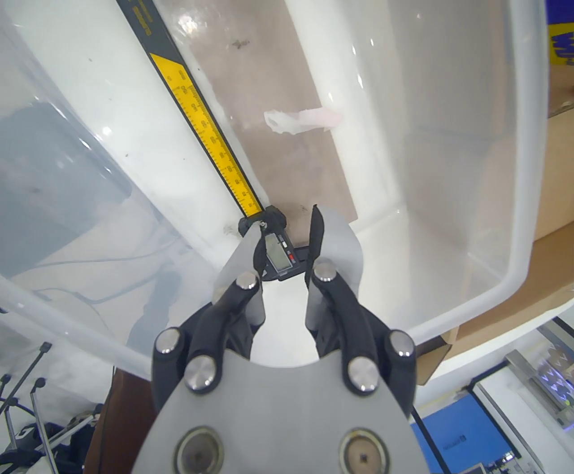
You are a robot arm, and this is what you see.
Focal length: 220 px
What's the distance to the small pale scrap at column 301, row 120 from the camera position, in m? Somewhere near 0.139 m.
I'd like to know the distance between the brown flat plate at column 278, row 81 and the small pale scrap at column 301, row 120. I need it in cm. approx 2.6 cm
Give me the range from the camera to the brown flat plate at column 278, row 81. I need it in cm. I'd estimate 12.6 cm.
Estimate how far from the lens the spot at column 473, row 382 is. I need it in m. Estimated at 3.006 m.
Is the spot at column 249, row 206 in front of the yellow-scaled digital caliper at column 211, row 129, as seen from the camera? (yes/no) no
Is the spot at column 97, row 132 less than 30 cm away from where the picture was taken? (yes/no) yes
